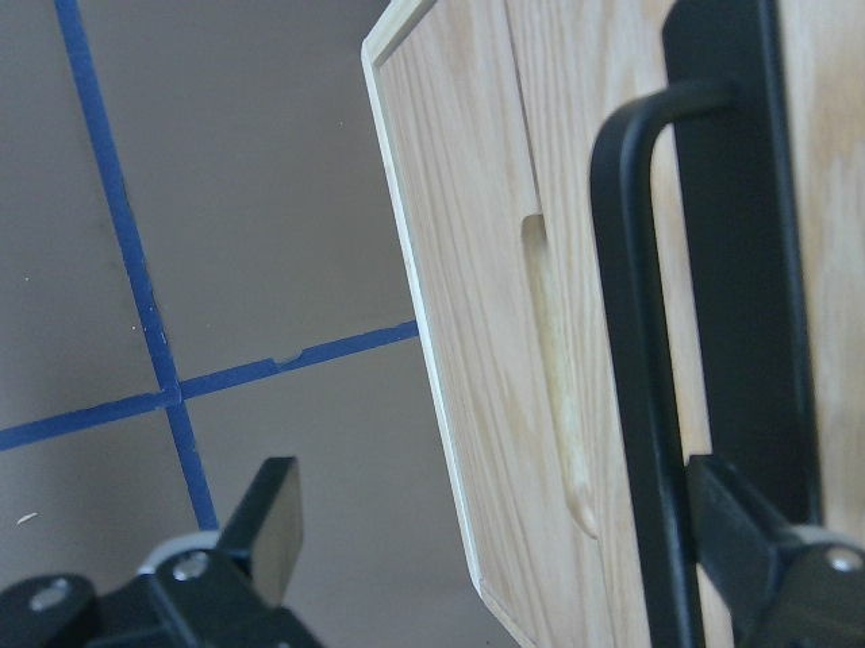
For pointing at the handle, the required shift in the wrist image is up.
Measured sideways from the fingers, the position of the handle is 0.025 metres right.
